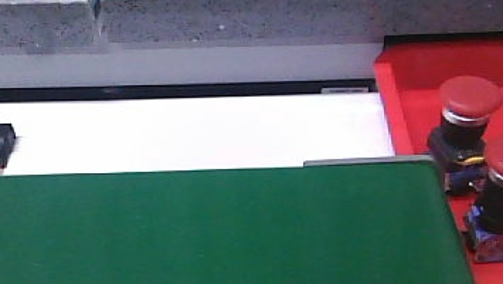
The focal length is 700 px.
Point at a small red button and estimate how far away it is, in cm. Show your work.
Pixel: (472, 97)
Edges: (441, 97), (500, 97)
Size in pixels = 500 - 441 = 59 px
Physical size ≈ 3.5 cm
Distance = focal length × physical size / size in pixels = 700 × 3.5 / 59 = 41.5 cm
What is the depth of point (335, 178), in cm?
39.7
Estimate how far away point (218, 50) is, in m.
0.560
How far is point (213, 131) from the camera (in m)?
0.552
